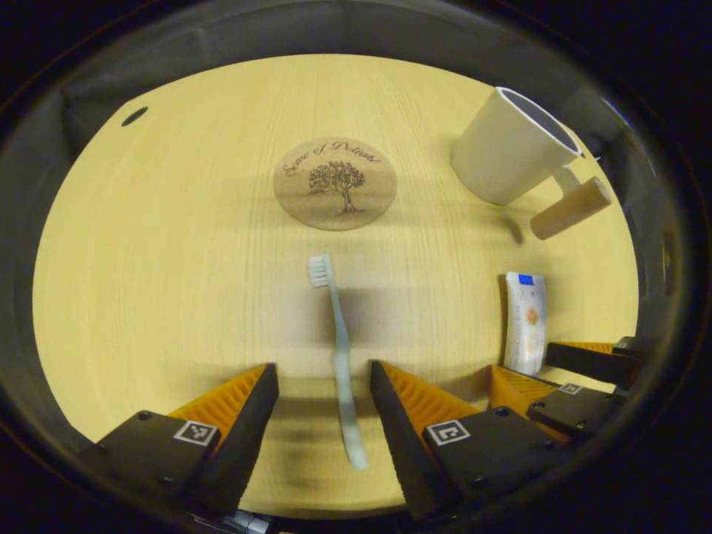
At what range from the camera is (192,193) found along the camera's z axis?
0.453ft

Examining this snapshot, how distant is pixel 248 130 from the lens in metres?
0.153

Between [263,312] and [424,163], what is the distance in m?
0.170

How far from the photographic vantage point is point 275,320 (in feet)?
0.428

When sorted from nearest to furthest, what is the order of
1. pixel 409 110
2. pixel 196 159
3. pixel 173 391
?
pixel 173 391 < pixel 196 159 < pixel 409 110

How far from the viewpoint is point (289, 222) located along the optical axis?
142 mm

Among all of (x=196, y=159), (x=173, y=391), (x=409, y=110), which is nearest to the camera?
(x=173, y=391)

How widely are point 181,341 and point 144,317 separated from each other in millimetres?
41

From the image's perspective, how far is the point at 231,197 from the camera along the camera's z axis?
141 millimetres

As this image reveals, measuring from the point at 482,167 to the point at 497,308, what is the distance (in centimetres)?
11.7

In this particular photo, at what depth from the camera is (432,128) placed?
0.176m

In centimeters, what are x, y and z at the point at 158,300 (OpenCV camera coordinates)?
(-13.9, 2.7, 12.2)

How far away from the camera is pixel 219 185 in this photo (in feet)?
0.464

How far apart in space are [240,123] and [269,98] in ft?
0.163

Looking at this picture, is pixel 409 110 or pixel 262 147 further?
pixel 409 110

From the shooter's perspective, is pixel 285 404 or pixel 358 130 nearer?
pixel 285 404

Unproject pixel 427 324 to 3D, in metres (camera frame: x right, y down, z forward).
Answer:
(0.047, 0.041, 0.142)

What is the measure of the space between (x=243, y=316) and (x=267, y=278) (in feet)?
0.101

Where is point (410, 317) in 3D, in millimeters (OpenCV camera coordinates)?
(35, 35, 142)

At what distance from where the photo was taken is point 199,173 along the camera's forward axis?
0.141 meters

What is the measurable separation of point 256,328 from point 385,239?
102mm

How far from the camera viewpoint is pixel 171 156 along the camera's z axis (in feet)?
0.465

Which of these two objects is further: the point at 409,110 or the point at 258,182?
the point at 409,110
